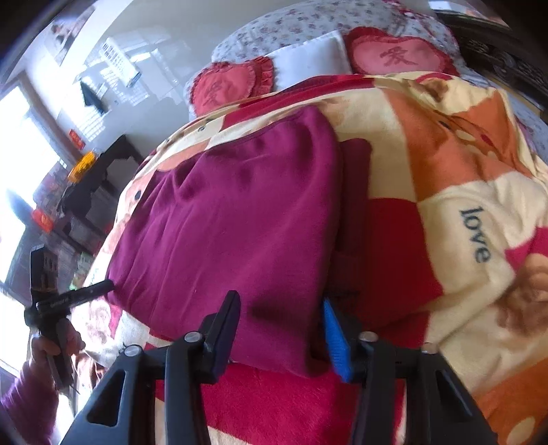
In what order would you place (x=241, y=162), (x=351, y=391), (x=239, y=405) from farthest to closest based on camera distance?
(x=241, y=162)
(x=239, y=405)
(x=351, y=391)

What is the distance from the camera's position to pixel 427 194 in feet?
0.537

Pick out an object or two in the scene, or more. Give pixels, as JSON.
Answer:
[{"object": "white pillow", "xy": [311, 58]}]

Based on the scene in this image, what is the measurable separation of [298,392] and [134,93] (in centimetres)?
188.0

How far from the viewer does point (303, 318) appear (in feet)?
0.379

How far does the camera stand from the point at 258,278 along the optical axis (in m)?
0.140

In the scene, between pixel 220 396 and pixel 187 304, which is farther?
pixel 187 304

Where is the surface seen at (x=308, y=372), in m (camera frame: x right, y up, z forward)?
(0.019, -0.075, 0.104)

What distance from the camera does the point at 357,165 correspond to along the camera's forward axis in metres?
0.170

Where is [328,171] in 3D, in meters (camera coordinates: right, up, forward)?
(0.043, 0.058, 0.161)

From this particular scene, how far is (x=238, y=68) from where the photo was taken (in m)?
0.599

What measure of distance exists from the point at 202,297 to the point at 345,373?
5.47 inches

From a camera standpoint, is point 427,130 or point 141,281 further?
point 141,281

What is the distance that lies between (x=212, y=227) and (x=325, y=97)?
261 mm

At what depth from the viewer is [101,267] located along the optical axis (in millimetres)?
372

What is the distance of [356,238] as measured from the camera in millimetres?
145

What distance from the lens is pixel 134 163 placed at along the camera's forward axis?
1572mm

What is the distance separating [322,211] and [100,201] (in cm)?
263.2
